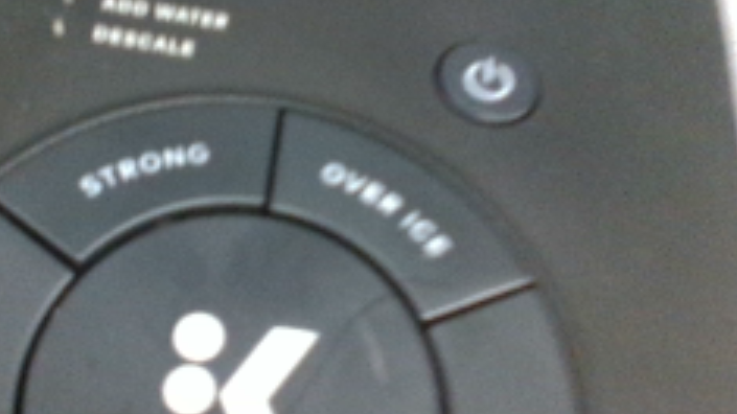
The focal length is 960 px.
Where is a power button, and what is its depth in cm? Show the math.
Position in the image: (487, 83)
Opposite edges: (440, 84), (537, 84)
Apparent size = 537 - 440 = 97 px
Actual size ≈ 1.2 cm
Depth = focal length · actual size / apparent size = 960 · 1.2 / 97 = 11.9 cm
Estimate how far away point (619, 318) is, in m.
0.099
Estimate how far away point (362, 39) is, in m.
0.114
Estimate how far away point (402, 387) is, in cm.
9.2
